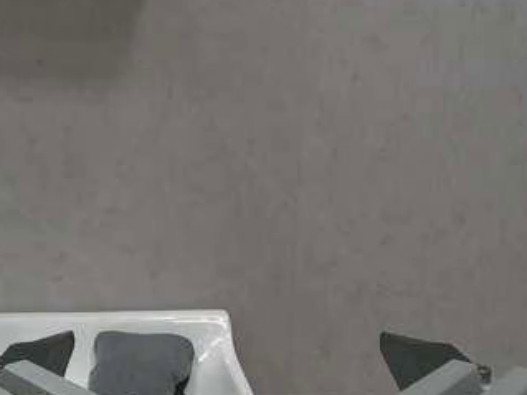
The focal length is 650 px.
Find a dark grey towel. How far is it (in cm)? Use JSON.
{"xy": [136, 366], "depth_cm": 59.7}
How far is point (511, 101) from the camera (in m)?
0.735
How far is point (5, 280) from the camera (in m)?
0.683
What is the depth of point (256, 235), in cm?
71.8
